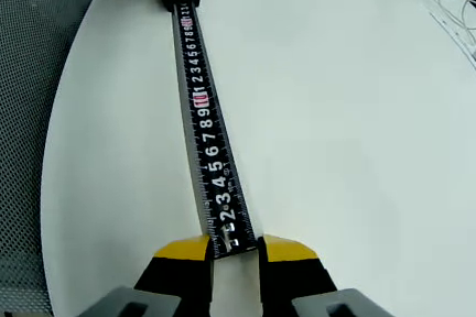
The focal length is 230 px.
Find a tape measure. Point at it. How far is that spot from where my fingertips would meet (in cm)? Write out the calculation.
Where the fingertips would meet: pixel (235, 234), depth ≈ 12.5 cm
Tape measure: pixel (224, 214), depth ≈ 12.3 cm
Ahead = object depth - fingertip depth = 12.3 - 12.5 = -0.2 cm
Right of the fingertips ≈ -0.6 cm
Down from the fingertips ≈ -1.4 cm
Distance = √(ahead² + right² + down²) = √((-0.2)² + (-0.6)² + (-1.4)²) = 1.5 cm
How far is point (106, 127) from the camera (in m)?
0.165
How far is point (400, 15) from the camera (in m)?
0.258
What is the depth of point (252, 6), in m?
0.241
